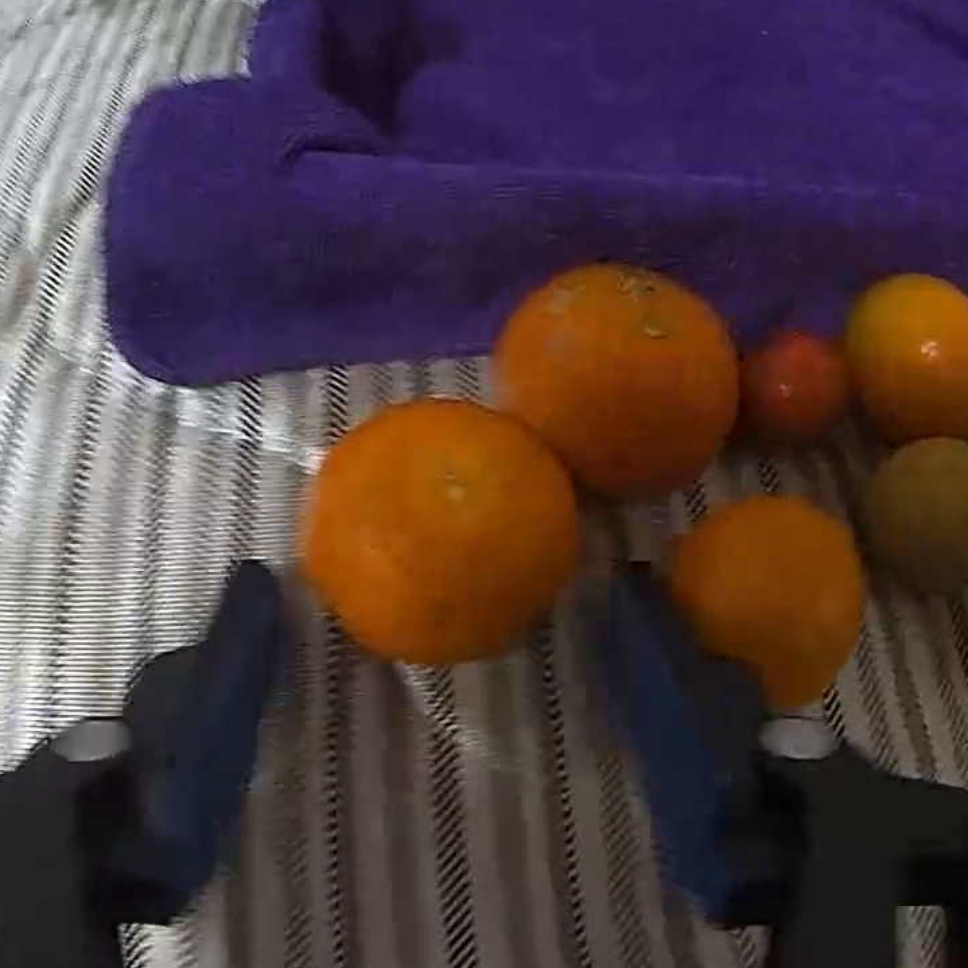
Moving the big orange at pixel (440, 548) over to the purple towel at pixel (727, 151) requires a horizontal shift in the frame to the right.
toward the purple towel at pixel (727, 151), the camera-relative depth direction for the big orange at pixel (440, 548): farther
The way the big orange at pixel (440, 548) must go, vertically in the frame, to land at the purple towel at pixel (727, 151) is up.
